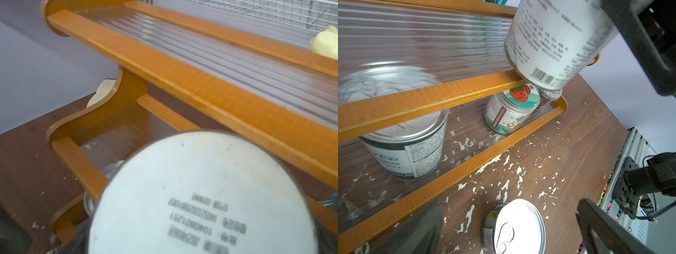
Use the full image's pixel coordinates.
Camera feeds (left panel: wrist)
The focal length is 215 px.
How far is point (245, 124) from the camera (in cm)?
10.0
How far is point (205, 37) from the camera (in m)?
0.190
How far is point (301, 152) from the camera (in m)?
0.087
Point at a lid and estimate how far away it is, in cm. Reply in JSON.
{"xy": [200, 220], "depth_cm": 6.8}
